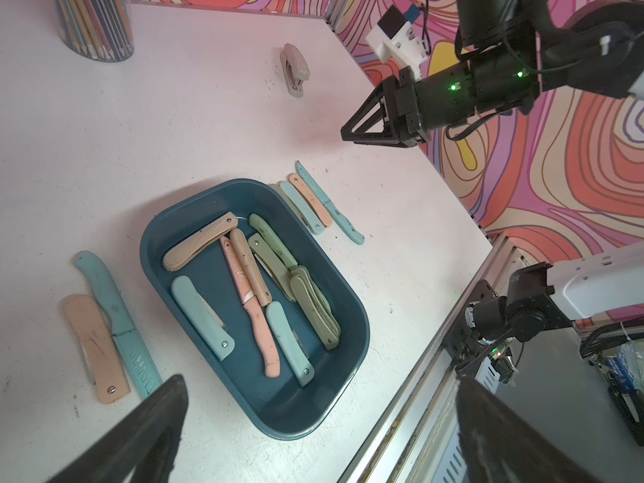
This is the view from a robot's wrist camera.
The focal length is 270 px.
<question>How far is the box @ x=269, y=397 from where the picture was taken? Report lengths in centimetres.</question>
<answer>29.1 centimetres</answer>
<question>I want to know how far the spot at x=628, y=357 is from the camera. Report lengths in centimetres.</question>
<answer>59.5 centimetres</answer>
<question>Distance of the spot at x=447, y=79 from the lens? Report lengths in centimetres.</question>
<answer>29.4 centimetres</answer>
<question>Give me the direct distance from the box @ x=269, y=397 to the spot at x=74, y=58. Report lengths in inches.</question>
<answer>18.5 inches</answer>
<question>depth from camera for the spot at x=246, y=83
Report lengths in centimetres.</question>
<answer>47.6 centimetres</answer>
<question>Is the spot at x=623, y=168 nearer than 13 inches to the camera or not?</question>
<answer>No</answer>
